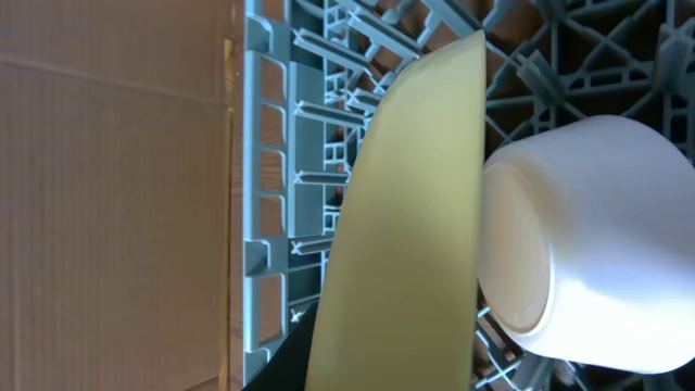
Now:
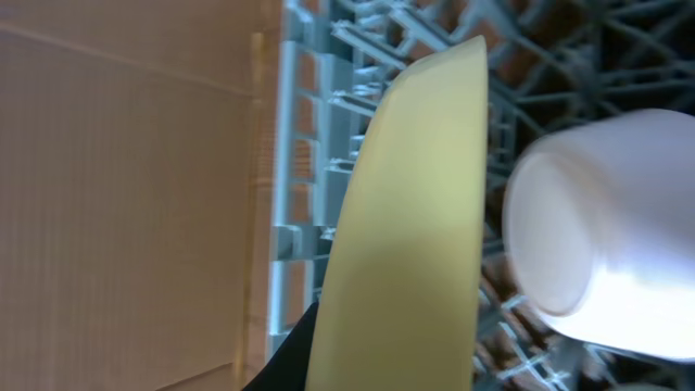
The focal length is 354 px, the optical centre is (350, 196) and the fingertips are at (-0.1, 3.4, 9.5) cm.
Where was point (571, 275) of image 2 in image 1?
[534, 288]
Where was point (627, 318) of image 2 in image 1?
[587, 333]
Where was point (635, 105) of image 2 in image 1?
[597, 107]
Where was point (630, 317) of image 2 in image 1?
[590, 332]
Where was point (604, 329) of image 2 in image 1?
[566, 344]
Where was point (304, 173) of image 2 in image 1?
[274, 185]
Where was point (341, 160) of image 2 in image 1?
[303, 172]
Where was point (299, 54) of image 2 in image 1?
[261, 64]
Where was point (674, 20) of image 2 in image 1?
[629, 20]
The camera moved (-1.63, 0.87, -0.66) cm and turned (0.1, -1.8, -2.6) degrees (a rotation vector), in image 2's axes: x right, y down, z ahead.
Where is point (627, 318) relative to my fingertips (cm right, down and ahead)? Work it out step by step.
Same point in image 1: (587, 333)
Lens distortion: small
Corrected for the turn = (587, 333) rotated by (-0.1, 1.8, 2.6) degrees = (597, 348)
Disparity in x = 597 - 627 = -30 px
Pixels from centre = 597 - 350 = 247 px
Depth = (focal length * move right - pixels from centre * move ahead) / disparity = (354 * (-1.63) - 247 * (-0.66)) / (-30) = (-577.02 - (-163.02)) / (-30) = -414 / (-30) = 13.8 cm
Right of the camera ≈ 11.0 cm
Down from the camera ≈ 4.9 cm
From the fingertips = (right, down, depth) - fingertips = (11.0, 4.9, 13.8) - (-0.1, 3.4, 9.5) = (11.1, 1.5, 4.3) cm
Between the fingers? no
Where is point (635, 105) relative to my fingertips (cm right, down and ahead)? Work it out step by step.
Same point in image 1: (597, 107)
Lens distortion: small, but the shift is too small to rely on once the turn is undone
Estimated depth ≈ 21.6 cm
Right of the camera ≈ 17.7 cm
Down from the camera ≈ -5.6 cm
From the fingertips = (right, down, depth) - fingertips = (17.7, -5.6, 21.6) - (-0.1, 3.4, 9.5) = (17.8, -9.0, 12.1) cm
Between the fingers? no
